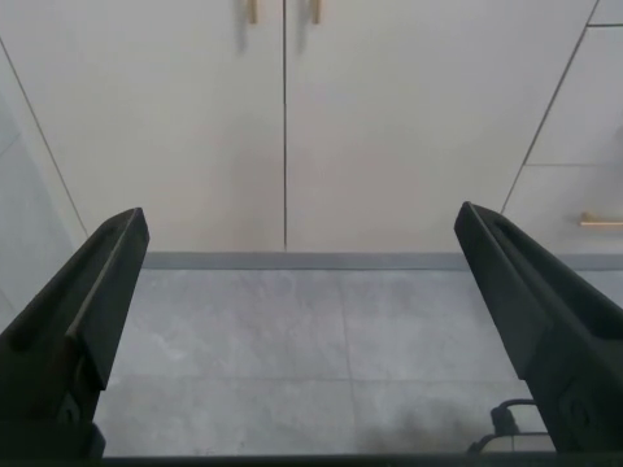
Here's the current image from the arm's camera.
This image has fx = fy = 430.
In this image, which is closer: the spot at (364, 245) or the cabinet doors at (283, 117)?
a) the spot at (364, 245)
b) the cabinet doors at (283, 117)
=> b
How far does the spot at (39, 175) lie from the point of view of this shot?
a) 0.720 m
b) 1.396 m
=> a
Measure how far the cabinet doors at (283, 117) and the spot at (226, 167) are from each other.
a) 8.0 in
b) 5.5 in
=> b
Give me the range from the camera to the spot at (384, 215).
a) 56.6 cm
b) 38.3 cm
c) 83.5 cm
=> c
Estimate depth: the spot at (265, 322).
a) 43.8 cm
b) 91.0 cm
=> b
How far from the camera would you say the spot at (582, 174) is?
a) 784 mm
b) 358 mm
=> a
